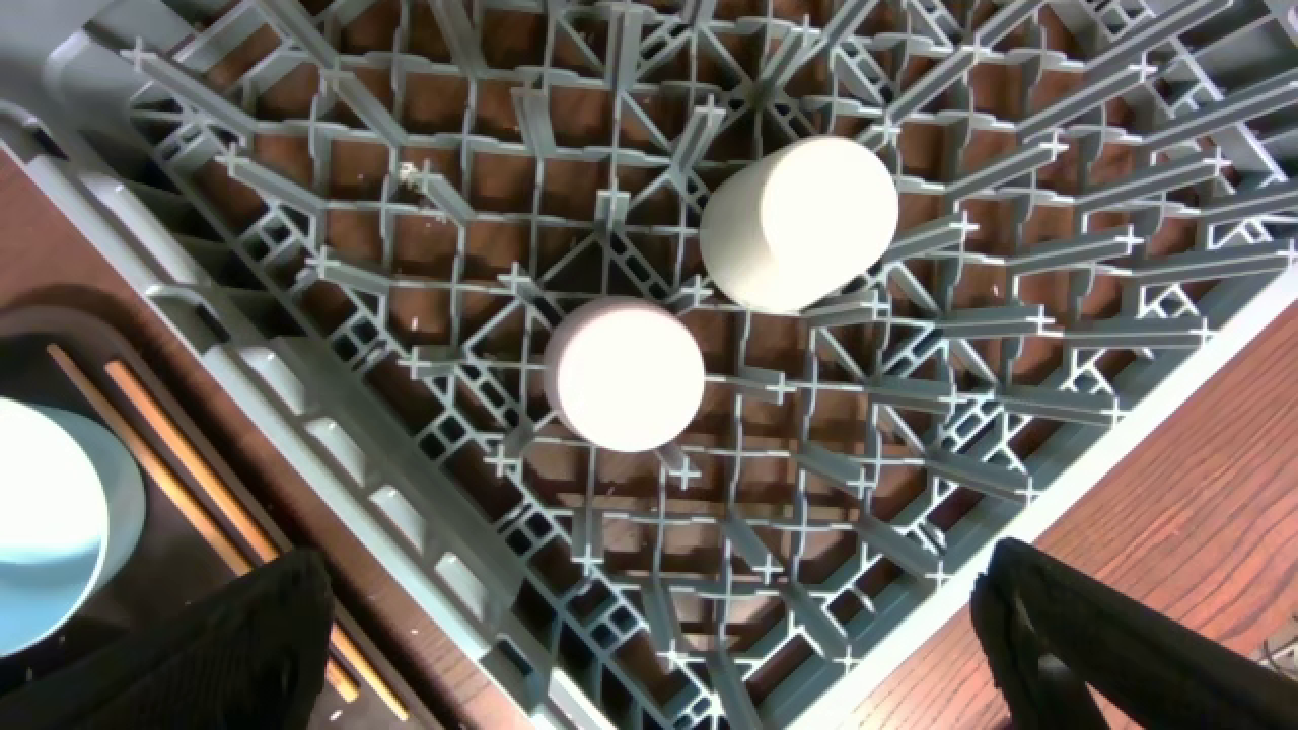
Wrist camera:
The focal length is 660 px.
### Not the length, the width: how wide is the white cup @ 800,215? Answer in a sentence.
A gripper closing on the white cup @ 800,215 needs an opening of about 2.4 inches.

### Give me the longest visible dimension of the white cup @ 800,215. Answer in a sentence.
The longest side of the white cup @ 800,215 is approximately 3.6 inches.

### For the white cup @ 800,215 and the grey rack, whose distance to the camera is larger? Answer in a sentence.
Looking at the white cup @ 800,215 and the grey rack, the one further back is the grey rack.

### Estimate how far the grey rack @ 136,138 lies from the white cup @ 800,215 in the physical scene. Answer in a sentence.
Between the white cup @ 800,215 and the grey rack @ 136,138, the distance is 12.7 inches.

